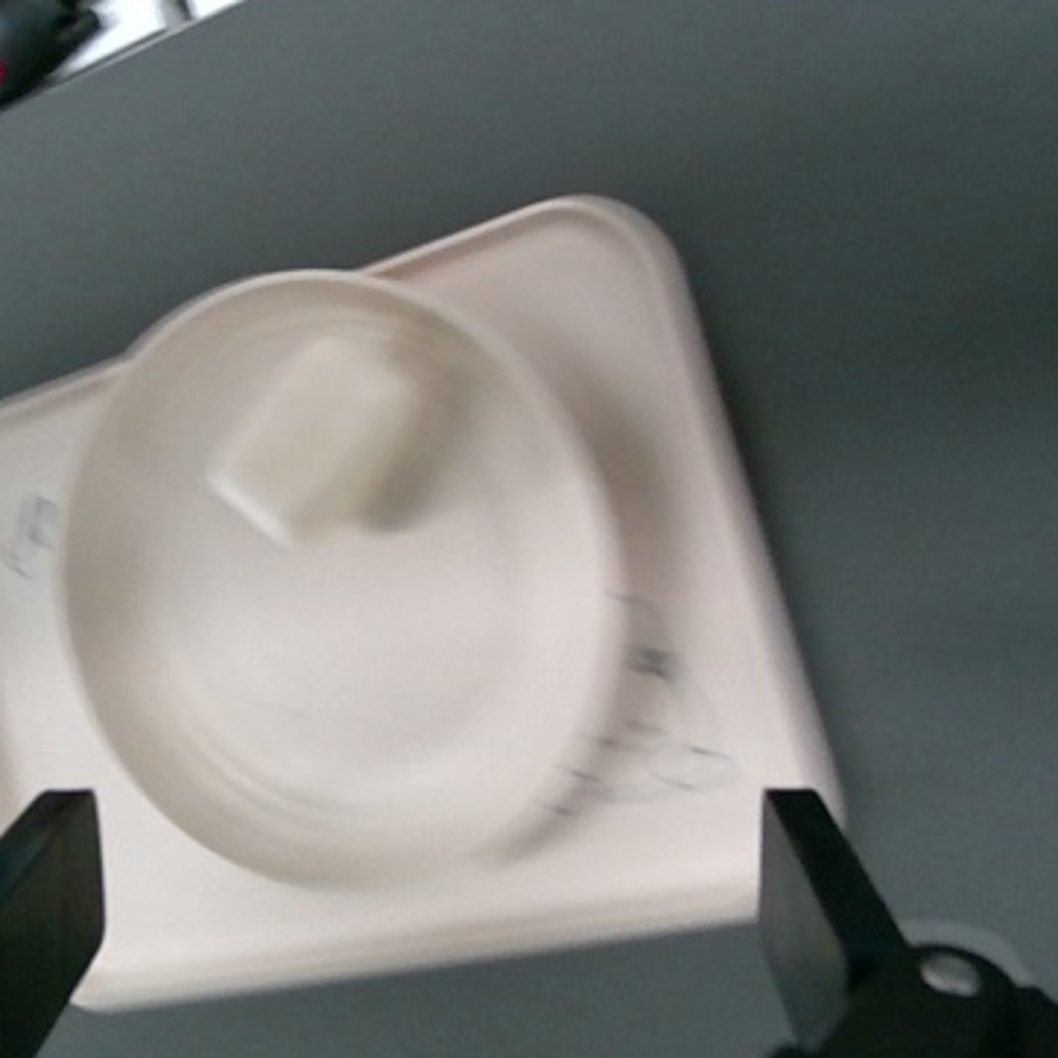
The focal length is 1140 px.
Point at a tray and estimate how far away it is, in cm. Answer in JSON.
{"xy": [667, 384], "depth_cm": 34.8}
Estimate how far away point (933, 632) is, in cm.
32.6
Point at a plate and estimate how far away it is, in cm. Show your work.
Location: (393, 694)
Opposite edges: (341, 276), (341, 881)
Span in the image = 881 − 276 = 605 px
Real span ≈ 20.6 cm
Depth = focal length × real span ÷ span in the image = 1140 × 20.6 ÷ 605 = 38.8 cm
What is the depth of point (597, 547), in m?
0.357
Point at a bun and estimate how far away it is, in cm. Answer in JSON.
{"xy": [325, 454], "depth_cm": 34.7}
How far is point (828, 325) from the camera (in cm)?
33.4
